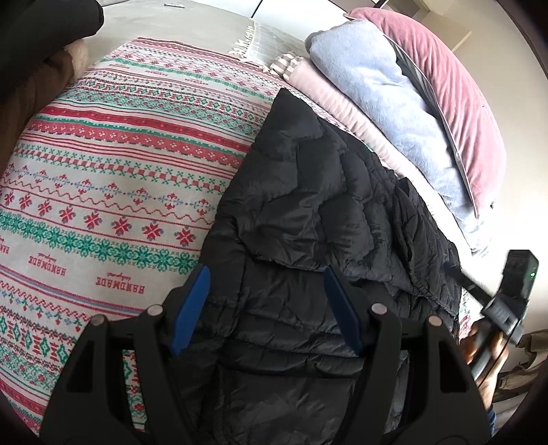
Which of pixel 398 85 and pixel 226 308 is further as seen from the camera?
pixel 398 85

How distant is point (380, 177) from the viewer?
1.169 feet

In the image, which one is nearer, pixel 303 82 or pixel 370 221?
pixel 370 221

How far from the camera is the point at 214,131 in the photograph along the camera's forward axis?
0.243m

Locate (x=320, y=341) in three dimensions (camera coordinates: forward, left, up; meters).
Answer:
(0.156, -0.046, -0.107)

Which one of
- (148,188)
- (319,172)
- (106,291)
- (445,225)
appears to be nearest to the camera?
(106,291)

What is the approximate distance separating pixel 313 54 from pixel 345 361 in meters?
0.505

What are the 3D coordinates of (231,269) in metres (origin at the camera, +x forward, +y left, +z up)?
(0.157, 0.027, -0.039)

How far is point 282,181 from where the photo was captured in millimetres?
206

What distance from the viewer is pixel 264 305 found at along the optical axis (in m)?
0.153

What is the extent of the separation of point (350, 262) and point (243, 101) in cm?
28.1

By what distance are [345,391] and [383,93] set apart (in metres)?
0.508

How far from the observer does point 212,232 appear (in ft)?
0.559

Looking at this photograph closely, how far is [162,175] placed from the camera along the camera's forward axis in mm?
185

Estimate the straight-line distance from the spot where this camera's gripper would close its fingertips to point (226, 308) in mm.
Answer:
44

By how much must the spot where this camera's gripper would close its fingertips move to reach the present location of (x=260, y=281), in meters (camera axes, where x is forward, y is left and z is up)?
(0.029, 0.005, -0.015)

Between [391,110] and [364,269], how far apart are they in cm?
37.6

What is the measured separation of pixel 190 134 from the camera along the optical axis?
0.222m

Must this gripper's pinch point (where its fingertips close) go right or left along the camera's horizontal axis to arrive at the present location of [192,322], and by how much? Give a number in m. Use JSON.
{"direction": "left", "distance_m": 0.032}

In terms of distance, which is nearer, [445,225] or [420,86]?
[420,86]

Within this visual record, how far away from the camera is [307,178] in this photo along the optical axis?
218 mm

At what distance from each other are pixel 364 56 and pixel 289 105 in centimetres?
27.0

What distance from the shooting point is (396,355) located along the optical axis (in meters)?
0.048

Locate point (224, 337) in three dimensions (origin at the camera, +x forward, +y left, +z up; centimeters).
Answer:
(13.5, 3.1, -8.7)

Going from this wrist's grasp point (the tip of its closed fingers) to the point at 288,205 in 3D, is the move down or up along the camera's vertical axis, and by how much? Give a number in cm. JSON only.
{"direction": "up", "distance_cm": 4.6}

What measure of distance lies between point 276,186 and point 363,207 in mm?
124

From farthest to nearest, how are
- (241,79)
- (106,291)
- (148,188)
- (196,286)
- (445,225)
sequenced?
(445,225) > (241,79) > (148,188) > (106,291) > (196,286)
